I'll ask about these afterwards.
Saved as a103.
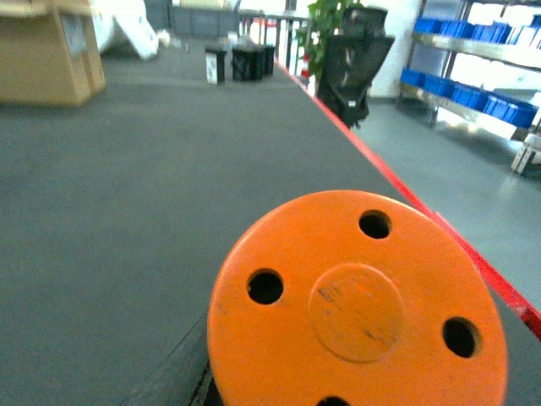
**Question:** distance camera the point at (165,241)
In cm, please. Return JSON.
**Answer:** {"answer_cm": 49.4}

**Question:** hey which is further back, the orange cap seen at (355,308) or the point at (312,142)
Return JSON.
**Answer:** {"answer": "point at (312,142)"}

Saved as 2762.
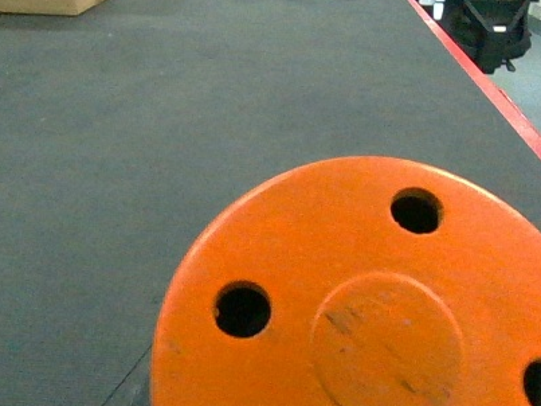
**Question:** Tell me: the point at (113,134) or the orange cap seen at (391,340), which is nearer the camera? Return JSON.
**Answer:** {"answer": "orange cap seen at (391,340)"}

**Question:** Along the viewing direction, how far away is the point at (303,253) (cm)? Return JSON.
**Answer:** {"answer_cm": 7.8}

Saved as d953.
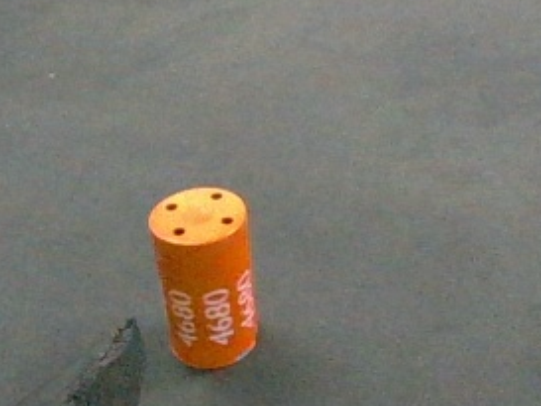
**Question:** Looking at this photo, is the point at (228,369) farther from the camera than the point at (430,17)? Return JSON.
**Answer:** {"answer": false}

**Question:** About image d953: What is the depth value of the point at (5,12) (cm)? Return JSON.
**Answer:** {"answer_cm": 86.6}

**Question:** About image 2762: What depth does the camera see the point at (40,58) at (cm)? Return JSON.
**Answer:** {"answer_cm": 90.1}

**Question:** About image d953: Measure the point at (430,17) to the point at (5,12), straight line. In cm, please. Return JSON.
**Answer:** {"answer_cm": 44.7}

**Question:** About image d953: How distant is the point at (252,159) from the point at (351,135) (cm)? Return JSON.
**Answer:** {"answer_cm": 8.1}

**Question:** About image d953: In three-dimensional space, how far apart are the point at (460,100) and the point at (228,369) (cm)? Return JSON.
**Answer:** {"answer_cm": 35.2}

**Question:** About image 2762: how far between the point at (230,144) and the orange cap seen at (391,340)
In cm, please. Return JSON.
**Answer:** {"answer_cm": 59.0}

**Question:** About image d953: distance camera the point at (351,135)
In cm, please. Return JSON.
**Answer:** {"answer_cm": 60.7}

